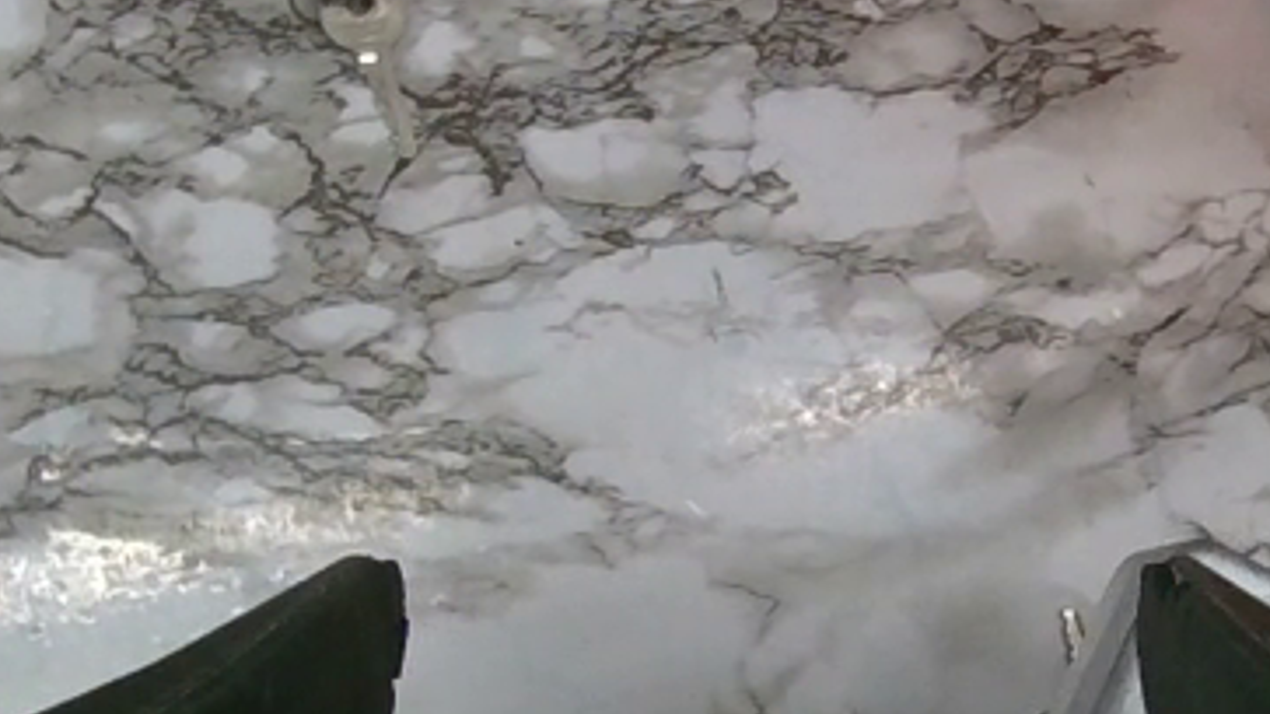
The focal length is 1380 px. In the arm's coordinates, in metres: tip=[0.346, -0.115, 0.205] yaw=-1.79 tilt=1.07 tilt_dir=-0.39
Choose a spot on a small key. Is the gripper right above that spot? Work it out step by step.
Small key: at (369, 29)
Going straight down, the gripper lands at: (579, 621)
Gap right in the image ≈ -0.055 m
Gap up in the image ≈ 0.140 m
Image right, in the arm's axes = (cos(yaw), sin(yaw)) = (cos(-1.79), sin(-1.79)) = (-0.217, -0.976)
Image up, in the arm's axes = (-sin(yaw), cos(yaw)) = (0.976, -0.217)
Move = gap right * image right + gap up * image up = -0.055 * (-0.217, -0.976) + 0.140 * (0.976, -0.217) = (0.149, 0.023) m
Target = tip + move = (0.346, -0.115) + (0.149, 0.023) = (0.495, -0.092) m
Length of the move = sqrt(0.149^2 + 0.023^2) = 0.151 m
Lined up (within 0.02 m)? 0.151 >= 0.02, so no
